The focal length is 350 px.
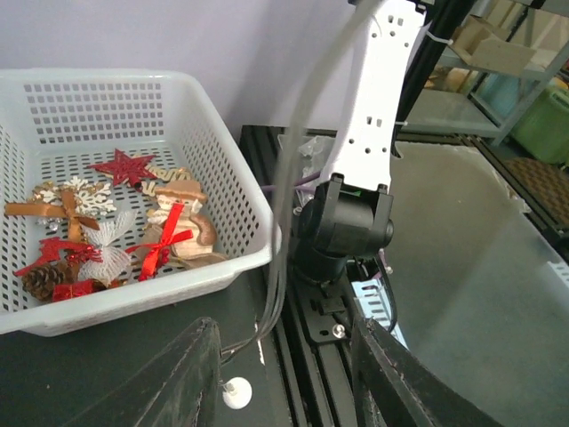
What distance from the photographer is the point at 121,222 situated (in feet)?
1.369

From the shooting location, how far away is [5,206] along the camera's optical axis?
1.145 ft

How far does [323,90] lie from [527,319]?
472 millimetres

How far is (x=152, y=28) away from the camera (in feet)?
1.580

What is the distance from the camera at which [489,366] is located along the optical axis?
0.416m

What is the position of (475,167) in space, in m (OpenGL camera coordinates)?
(0.396, 0.101, -0.727)

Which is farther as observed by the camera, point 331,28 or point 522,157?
point 522,157

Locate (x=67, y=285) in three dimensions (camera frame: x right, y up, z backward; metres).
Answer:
(-0.203, -0.064, -0.320)

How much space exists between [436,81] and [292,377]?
3.041 meters

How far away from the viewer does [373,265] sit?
1.560 ft

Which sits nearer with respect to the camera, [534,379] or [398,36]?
[398,36]

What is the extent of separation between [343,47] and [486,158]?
434 mm

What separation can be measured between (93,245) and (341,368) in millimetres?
304

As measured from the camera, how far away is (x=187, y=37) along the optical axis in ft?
1.646

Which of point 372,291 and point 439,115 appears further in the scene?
point 439,115

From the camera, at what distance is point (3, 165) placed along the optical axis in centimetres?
38.0

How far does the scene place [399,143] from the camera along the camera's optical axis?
2.362 ft
